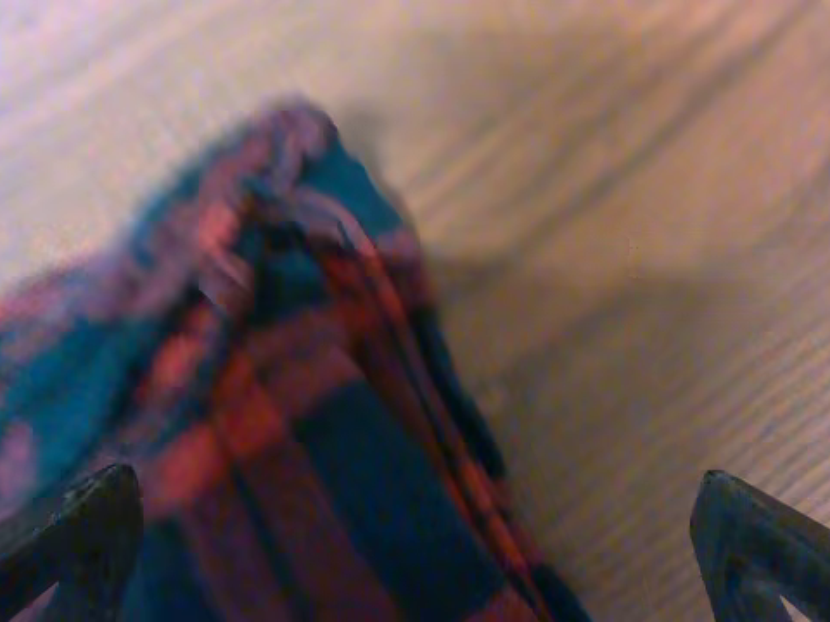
- Does the plaid cloth at x=213, y=431 appear on the right-hand side relative to the gripper?
- No
- Does the TCP fall short of the plaid cloth at x=213, y=431 after 10mm along its heading?
- Yes
